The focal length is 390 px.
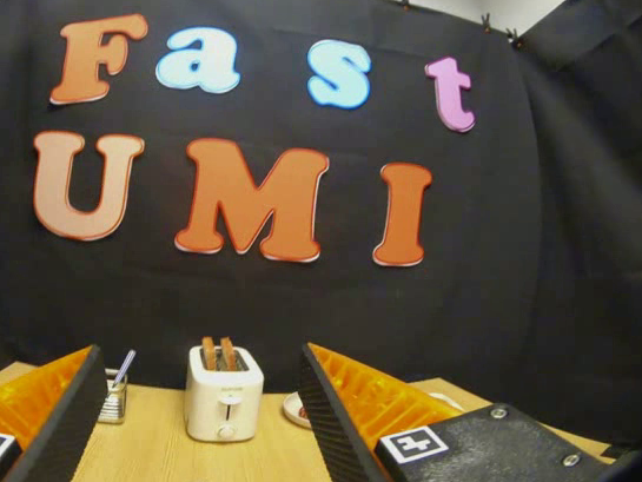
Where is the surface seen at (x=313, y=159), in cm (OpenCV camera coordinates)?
(-1.3, -23.3, 95.9)

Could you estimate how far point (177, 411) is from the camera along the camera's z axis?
680mm

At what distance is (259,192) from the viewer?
35.72 inches

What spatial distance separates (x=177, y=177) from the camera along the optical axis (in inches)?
33.70

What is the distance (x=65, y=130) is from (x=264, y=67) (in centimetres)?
57.9

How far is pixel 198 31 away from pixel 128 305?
2.920 feet

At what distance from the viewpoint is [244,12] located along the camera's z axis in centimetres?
96.8

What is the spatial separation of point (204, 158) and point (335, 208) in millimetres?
357

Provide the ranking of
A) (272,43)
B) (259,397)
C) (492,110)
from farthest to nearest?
(492,110)
(272,43)
(259,397)

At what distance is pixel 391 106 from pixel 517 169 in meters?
0.55

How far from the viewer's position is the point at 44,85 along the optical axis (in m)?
0.77

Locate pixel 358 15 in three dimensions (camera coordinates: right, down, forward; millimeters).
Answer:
(185, -844, 1100)

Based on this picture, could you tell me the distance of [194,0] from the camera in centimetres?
92.6

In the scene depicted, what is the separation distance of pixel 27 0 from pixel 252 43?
82.0 centimetres

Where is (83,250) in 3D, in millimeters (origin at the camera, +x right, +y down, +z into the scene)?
(-556, 41, 792)

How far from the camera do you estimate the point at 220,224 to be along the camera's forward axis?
88.3 cm

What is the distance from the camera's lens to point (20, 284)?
74.1 centimetres

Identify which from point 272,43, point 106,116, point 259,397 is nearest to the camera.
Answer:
point 259,397

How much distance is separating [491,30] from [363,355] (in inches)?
60.02

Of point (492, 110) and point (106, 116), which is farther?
point (492, 110)

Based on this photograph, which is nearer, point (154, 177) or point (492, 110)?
point (154, 177)

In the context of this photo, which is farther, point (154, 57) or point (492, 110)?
point (492, 110)

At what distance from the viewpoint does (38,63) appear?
0.76 m
